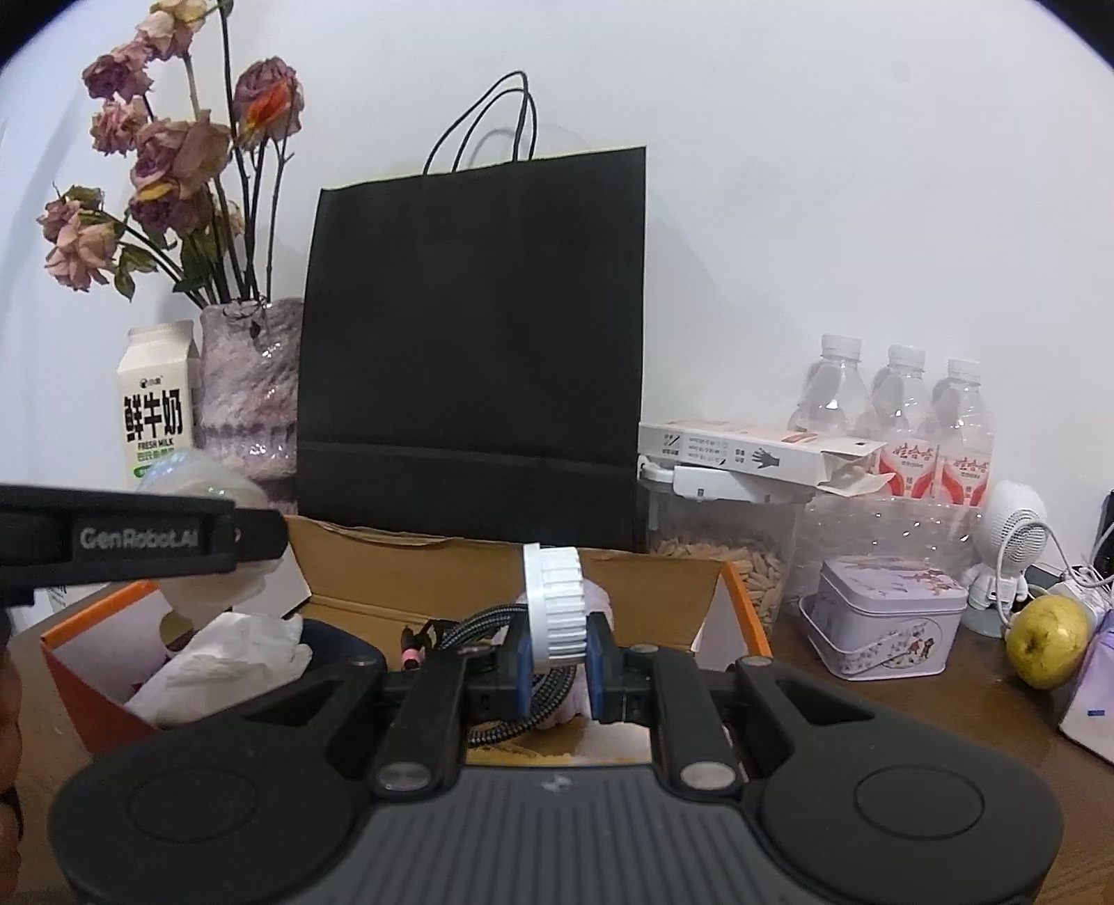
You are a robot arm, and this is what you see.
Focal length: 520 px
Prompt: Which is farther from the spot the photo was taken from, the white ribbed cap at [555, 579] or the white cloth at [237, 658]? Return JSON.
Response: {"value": "white cloth"}

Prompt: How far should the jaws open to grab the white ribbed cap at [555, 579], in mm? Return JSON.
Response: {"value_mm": 14}

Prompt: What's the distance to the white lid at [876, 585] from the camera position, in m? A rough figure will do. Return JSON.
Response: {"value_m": 0.29}

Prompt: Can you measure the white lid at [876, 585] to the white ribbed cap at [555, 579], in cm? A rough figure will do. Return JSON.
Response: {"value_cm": 26}

